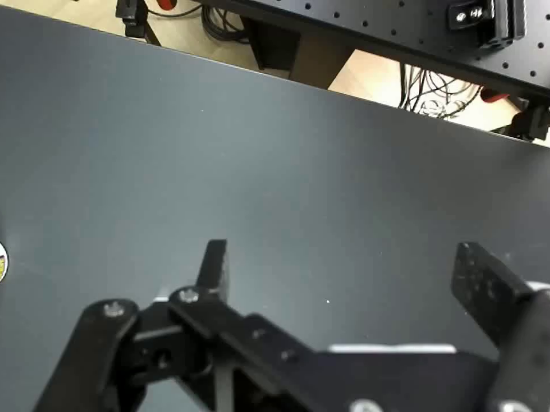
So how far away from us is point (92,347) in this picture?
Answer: 92 mm
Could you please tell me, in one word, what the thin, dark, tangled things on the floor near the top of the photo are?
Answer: Cables
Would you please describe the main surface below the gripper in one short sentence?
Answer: It is a plain, smooth, dark grey tabletop.
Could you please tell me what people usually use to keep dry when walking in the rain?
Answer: An umbrella or raincoat
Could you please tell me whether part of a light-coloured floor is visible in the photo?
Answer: Yes, it is.
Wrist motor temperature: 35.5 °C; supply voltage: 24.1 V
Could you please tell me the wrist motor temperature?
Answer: The wrist motor temperature is 35.5 °C.
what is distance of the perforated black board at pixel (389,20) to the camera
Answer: 448 mm
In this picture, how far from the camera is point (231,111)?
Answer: 428 mm
